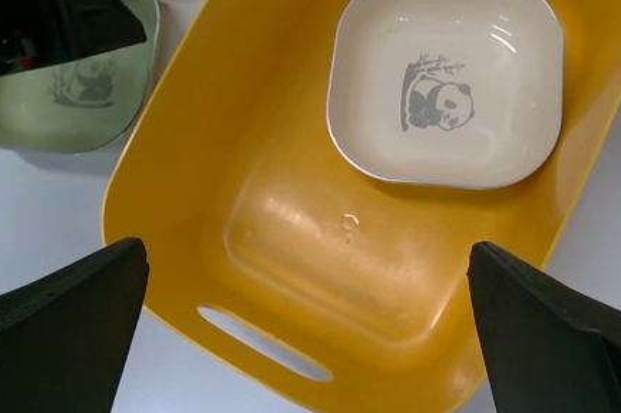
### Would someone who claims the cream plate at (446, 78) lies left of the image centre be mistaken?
yes

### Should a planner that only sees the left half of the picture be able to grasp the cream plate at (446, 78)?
no

